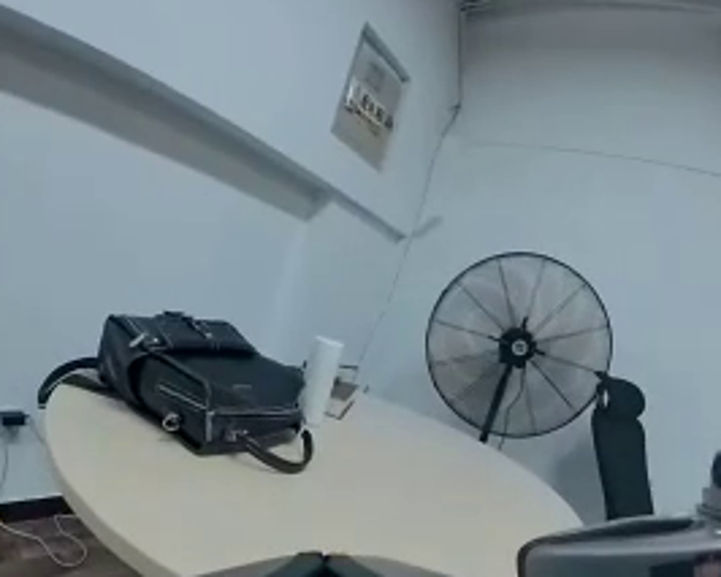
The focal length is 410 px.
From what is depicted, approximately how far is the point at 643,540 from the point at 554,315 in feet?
5.458

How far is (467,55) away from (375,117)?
1.064 m

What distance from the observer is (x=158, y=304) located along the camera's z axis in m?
1.318

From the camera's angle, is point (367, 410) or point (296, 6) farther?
point (296, 6)

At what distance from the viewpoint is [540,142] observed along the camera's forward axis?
217.1 cm

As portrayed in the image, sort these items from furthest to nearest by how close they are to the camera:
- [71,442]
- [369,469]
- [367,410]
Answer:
[367,410] → [369,469] → [71,442]

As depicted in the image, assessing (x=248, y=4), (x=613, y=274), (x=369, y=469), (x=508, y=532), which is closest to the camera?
(x=508, y=532)

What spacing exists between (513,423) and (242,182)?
4.911 feet

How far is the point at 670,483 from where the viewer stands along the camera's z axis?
1.429 m

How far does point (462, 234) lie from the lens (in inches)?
87.92

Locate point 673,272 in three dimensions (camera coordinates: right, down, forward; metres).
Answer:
(1.438, -0.123, 1.699)

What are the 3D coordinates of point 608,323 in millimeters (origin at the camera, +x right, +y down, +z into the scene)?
(1010, 114, 1565)

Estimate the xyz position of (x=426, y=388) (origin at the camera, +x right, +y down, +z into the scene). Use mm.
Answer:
(349, 508, 2063)

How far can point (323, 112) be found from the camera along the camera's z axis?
162.0cm

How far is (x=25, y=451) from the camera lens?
37.64 inches

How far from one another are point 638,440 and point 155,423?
1.753 metres

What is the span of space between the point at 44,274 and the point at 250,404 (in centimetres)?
88.1

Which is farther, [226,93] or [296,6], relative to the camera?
[296,6]

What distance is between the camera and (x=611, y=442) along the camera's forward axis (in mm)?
1284

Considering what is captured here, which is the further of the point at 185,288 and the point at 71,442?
the point at 185,288

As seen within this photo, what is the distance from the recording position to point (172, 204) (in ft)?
4.257

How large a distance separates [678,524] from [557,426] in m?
1.634

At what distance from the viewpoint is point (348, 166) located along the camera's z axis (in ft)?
5.942
